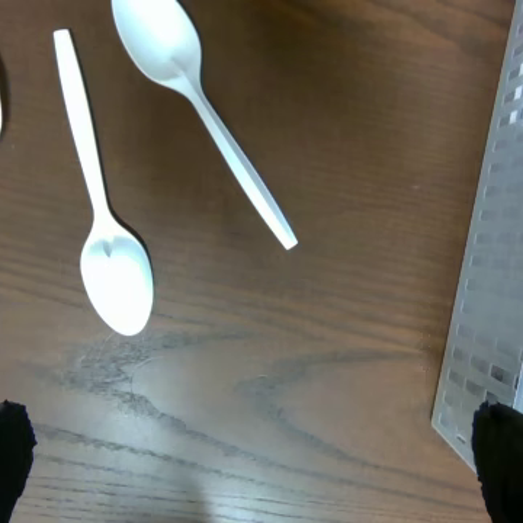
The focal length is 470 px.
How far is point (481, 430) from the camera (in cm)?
9.3
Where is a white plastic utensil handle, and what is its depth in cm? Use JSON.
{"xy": [67, 64], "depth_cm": 25.2}
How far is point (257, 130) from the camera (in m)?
0.27
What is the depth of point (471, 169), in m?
0.28
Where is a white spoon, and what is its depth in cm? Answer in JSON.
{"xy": [114, 260], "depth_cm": 26.0}
